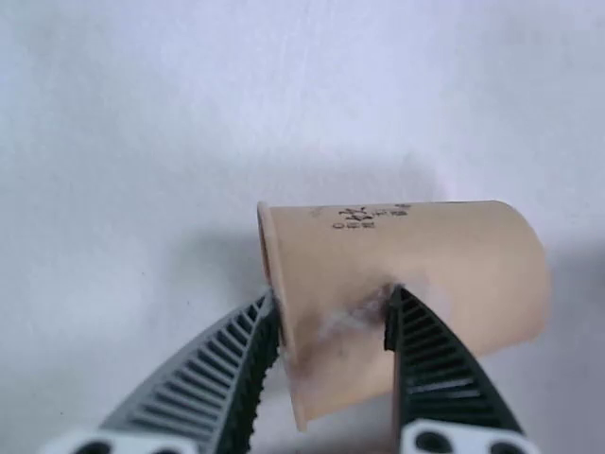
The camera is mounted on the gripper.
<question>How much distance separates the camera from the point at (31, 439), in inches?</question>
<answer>7 in</answer>
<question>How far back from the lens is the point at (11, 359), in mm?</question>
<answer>175 mm</answer>
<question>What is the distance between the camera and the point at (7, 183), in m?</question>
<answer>0.17 m</answer>
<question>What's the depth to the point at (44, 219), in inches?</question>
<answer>7 in</answer>
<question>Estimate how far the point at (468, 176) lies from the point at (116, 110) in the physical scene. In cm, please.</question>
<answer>15 cm</answer>
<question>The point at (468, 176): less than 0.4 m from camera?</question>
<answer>Yes</answer>
